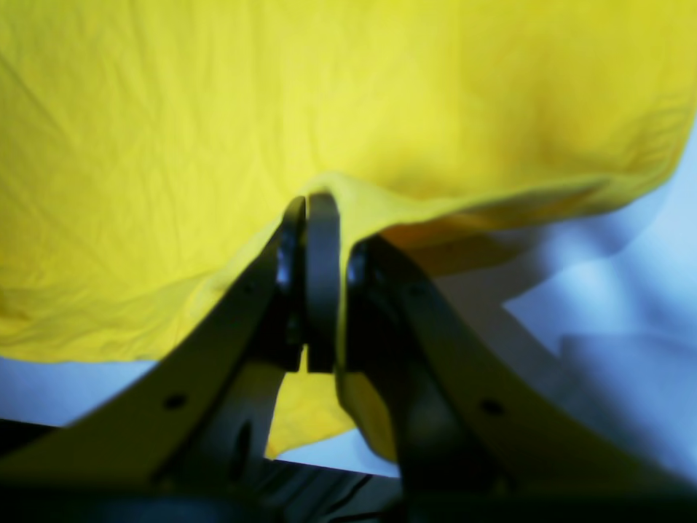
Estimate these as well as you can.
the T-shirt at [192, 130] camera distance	243 millimetres.
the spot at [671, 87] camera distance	145 millimetres.
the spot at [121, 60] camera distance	263 millimetres.
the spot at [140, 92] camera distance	259 millimetres.
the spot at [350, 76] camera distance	195 millimetres.
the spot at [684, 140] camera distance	146 millimetres.
